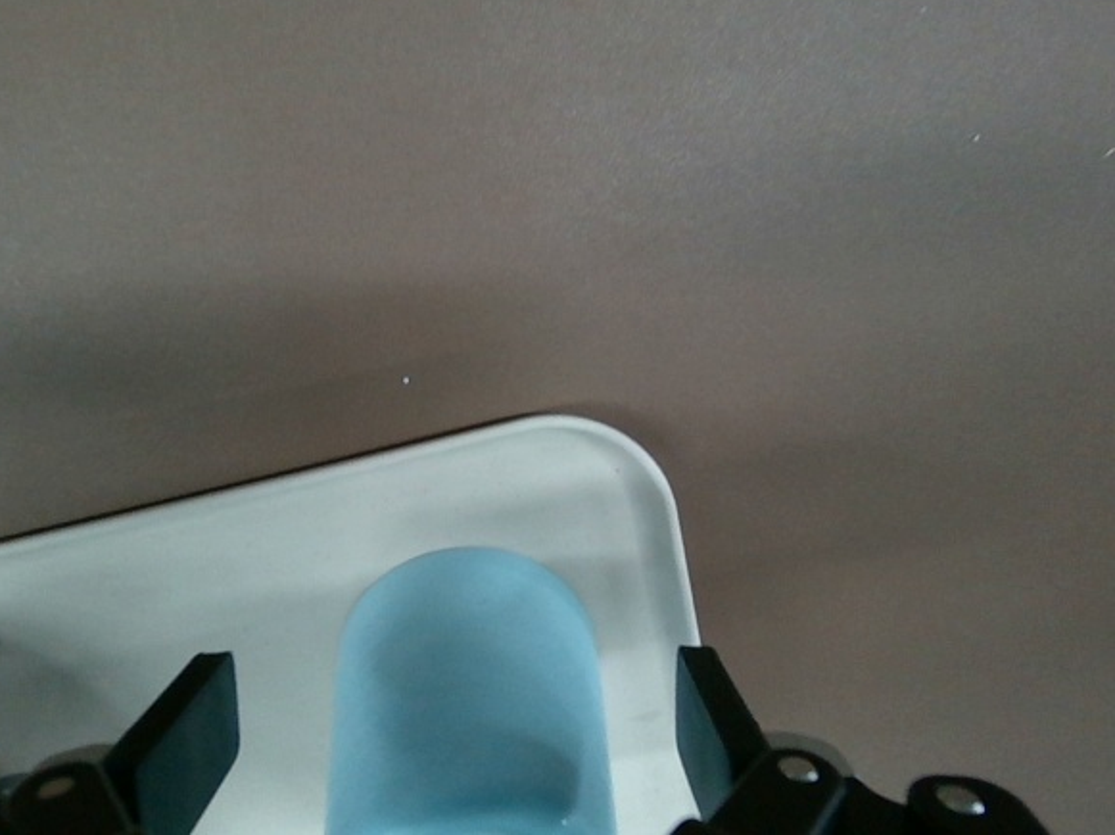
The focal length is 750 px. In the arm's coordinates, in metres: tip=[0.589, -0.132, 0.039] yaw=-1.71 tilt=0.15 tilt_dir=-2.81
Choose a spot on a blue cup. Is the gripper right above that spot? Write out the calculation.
Blue cup: pixel (473, 693)
Where the gripper would land: (460, 663)
Offset right in the picture ≈ 0.003 m
Offset up in the picture ≈ -0.004 m
Picture right, in the arm's axes = (cos(yaw), sin(yaw)) = (cos(-1.71), sin(-1.71)) = (-0.139, -0.990)
Picture up, in the arm's axes = (-sin(yaw), cos(yaw)) = (0.990, -0.139)
Move = offset right × picture right + offset up × picture up = 0.003 × (-0.139, -0.990) + (-0.004) × (0.990, -0.139) = (-0.004, -0.002) m
New position = tip + move = (0.589, -0.132) + (-0.004, -0.002) = (0.585, -0.134) m
Length of the move = √((-0.004)² + (-0.002)²) = 0.004 m
Lined up (within 0.02 m)? 0.004 < 0.02, so yes
